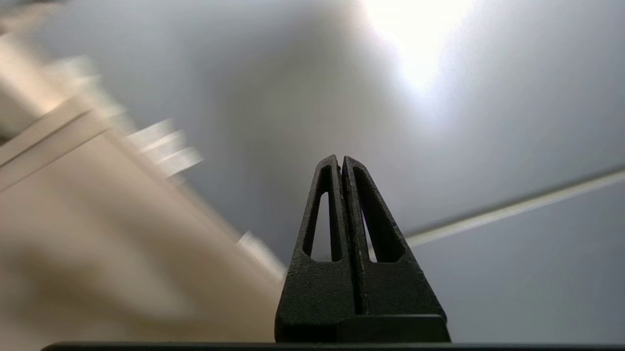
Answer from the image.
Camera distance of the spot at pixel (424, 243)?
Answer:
15in
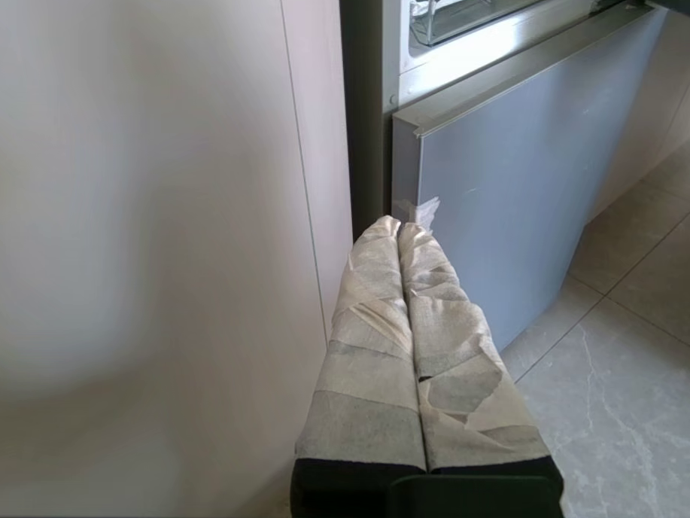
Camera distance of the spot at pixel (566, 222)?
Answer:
40in
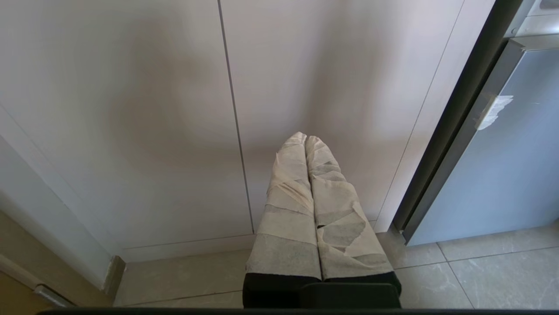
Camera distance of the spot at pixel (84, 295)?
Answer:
32in
